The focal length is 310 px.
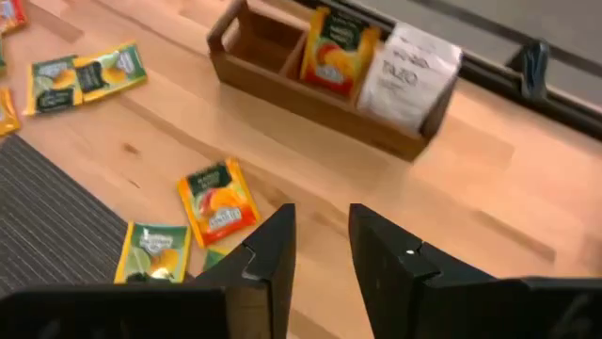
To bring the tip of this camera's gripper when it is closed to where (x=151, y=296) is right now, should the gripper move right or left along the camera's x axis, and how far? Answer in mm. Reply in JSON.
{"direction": "left", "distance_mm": 27}

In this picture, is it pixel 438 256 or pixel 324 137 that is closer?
pixel 438 256

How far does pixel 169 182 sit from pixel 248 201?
0.289 ft

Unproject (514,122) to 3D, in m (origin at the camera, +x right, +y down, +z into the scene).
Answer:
(0.244, -0.049, 0.341)

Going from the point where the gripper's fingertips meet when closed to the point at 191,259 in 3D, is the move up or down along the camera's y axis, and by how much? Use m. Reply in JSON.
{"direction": "down", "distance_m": 0.071}

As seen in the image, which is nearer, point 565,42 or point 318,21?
point 318,21

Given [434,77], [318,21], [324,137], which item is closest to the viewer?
[434,77]

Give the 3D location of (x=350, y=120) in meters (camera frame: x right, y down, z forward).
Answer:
(0.052, -0.047, 0.309)

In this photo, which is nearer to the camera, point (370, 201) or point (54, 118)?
point (370, 201)

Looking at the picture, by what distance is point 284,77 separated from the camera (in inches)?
12.26

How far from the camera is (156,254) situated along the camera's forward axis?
0.292 metres

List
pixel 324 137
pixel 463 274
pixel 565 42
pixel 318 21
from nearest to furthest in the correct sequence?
pixel 463 274
pixel 318 21
pixel 324 137
pixel 565 42

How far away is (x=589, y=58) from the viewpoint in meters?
1.446

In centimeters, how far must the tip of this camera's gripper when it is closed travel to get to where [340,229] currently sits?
20.2

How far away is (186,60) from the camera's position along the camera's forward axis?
0.376 m

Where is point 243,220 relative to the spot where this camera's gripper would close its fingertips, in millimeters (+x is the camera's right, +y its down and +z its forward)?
(-66, 35, 195)

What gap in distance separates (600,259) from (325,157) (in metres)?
0.280

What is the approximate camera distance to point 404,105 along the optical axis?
293mm

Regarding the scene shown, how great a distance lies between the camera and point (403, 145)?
1.004 feet

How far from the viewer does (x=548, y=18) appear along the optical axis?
153.6 centimetres

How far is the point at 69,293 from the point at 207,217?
282mm

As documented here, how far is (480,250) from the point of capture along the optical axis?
295mm

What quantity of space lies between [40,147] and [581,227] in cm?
57.6

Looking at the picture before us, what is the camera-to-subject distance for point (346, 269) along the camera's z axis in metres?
0.290

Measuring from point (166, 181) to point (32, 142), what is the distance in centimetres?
16.6

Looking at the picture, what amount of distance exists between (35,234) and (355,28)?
1.240 feet

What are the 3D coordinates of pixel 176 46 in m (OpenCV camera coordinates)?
(-0.154, -0.151, 0.383)
